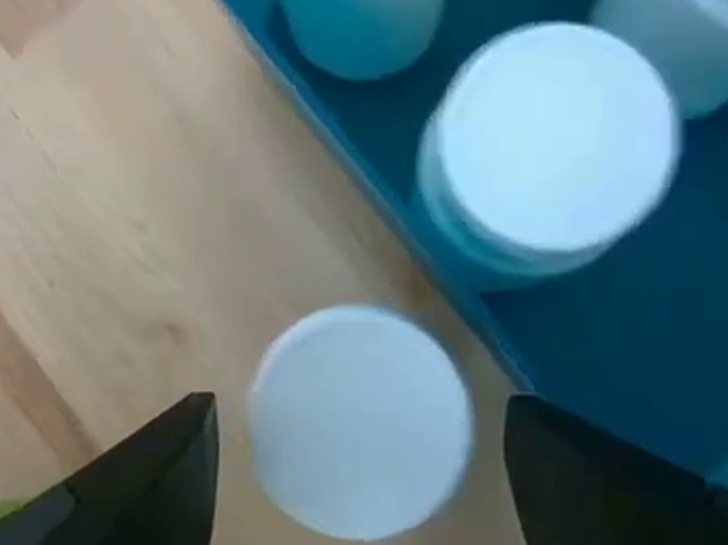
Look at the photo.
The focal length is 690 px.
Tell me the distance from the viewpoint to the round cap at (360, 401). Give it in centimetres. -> Depth: 10.2 cm.
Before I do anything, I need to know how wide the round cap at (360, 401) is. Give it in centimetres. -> Probably around 3.3 cm.
